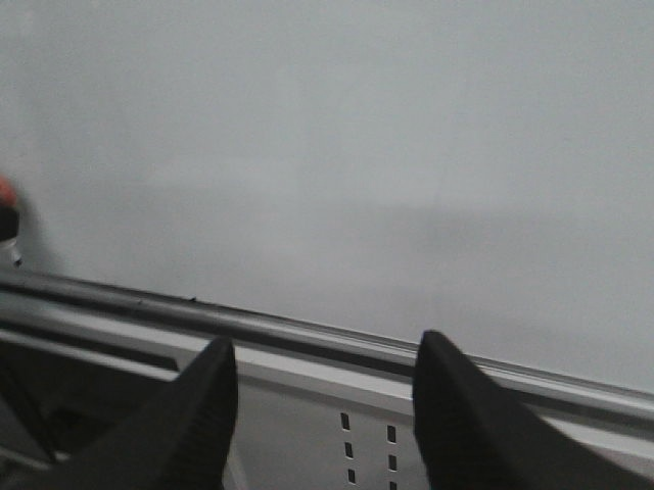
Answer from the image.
> Range to the board at [358, 152], in inches? Tell me briefly.
The board at [358, 152] sits 10.3 inches from the camera.
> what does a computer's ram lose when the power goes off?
the data stored in it
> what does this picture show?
a close view of a pale, glossy board with a metal rail along the bottom, and two dark gripper fingers in front of it.
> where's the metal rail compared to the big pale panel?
along its bottom edge
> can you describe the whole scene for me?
a smooth, pale grey-white board fills most of the view, with a silvery rail running along its lower edge. two dark, blurry gripper fingers poke up from the bottom, and there's a grey surface with small dark slots behind them. at the far left edge there's a bit of something red, black and white, partly cut off.
